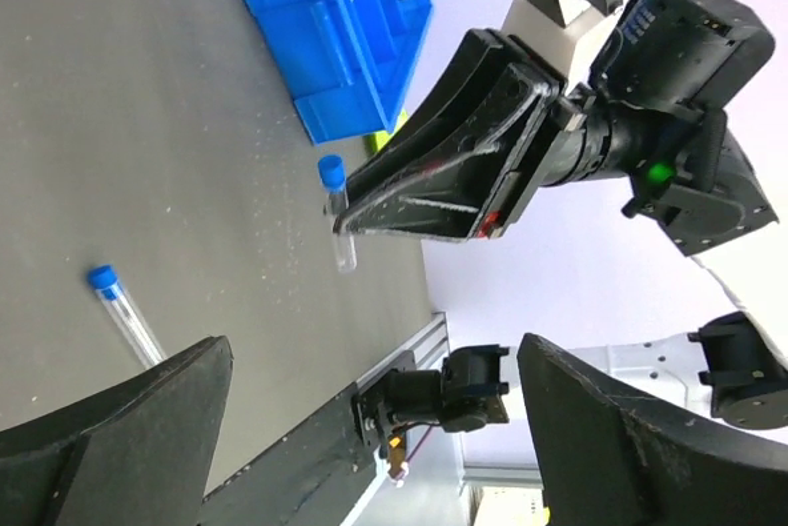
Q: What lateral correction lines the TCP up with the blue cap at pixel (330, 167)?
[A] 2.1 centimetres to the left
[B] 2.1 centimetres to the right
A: A
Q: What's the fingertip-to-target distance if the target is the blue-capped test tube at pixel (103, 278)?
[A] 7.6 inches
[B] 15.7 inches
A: A
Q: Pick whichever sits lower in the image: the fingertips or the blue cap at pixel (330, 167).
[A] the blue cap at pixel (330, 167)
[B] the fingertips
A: B
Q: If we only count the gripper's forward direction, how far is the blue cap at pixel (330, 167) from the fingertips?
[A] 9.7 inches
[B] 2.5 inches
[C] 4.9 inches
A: C
